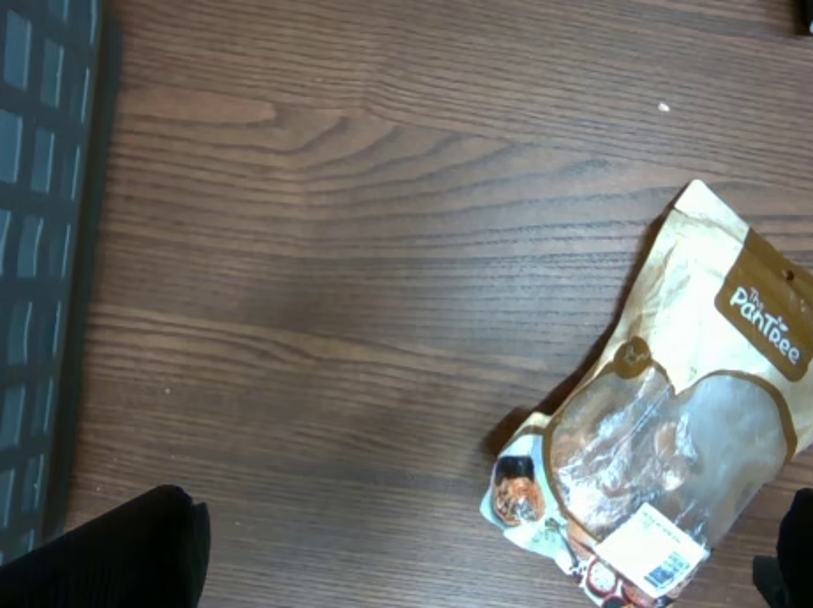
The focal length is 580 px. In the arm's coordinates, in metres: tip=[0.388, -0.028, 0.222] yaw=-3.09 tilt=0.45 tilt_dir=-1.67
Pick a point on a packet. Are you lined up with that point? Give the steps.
Packet: at (745, 358)
Going straight down, the gripper lands at: (446, 374)
Offset right in the picture ≈ 0.160 m
Offset up in the picture ≈ 0.013 m
Picture right, in the arm's axes = (cos(yaw), sin(yaw)) = (cos(-3.09), sin(-3.09)) = (-0.999, -0.052)
Picture up, in the arm's axes = (-sin(yaw), cos(yaw)) = (0.052, -0.999)
Move = offset right * picture right + offset up * picture up = 0.160 * (-0.999, -0.052) + 0.013 * (0.052, -0.999) = (-0.159, -0.021) m
New position = tip + move = (0.388, -0.028) + (-0.159, -0.021) = (0.229, -0.049) m
Length of the move = sqrt((-0.159)^2 + (-0.021)^2) = 0.160 m
Lined up (within 0.02 m)? 0.160 >= 0.02, so no
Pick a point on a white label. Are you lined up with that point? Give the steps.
White label: at (646, 548)
Going straight down, the gripper lands at: (446, 374)
Offset right in the picture ≈ 0.107 m
Offset up in the picture ≈ -0.090 m
Picture right, in the arm's axes = (cos(yaw), sin(yaw)) = (cos(-3.09), sin(-3.09)) = (-0.999, -0.052)
Picture up, in the arm's axes = (-sin(yaw), cos(yaw)) = (0.052, -0.999)
Move = offset right * picture right + offset up * picture up = 0.107 * (-0.999, -0.052) + (-0.090) * (0.052, -0.999) = (-0.112, 0.084) m
New position = tip + move = (0.388, -0.028) + (-0.112, 0.084) = (0.276, 0.056) m
Length of the move = sqrt((-0.112)^2 + 0.084^2) = 0.140 m
Lined up (within 0.02 m)? 0.140 >= 0.02, so no
